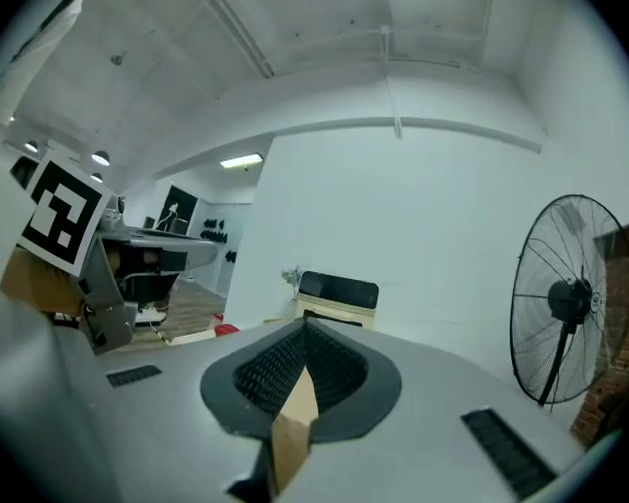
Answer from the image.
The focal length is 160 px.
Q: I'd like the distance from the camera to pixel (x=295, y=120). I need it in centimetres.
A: 117.9cm
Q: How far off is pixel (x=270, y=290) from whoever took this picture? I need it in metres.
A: 0.986m
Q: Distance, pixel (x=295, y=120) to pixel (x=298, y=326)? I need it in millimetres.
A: 1605mm
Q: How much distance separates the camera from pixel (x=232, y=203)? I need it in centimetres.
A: 366.0cm
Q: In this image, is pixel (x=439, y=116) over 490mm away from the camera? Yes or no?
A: Yes
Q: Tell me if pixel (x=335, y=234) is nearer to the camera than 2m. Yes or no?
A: Yes
